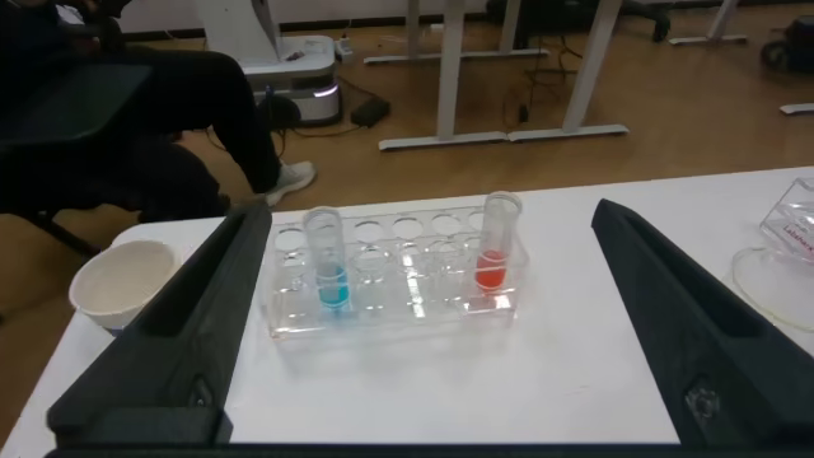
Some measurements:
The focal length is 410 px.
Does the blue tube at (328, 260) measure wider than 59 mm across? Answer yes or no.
No.
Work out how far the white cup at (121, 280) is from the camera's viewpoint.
330 mm, roughly.
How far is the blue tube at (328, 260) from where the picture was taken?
The camera is 334 mm from the blue tube at (328, 260).
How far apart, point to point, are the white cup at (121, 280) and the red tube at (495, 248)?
Looks like 309 mm.
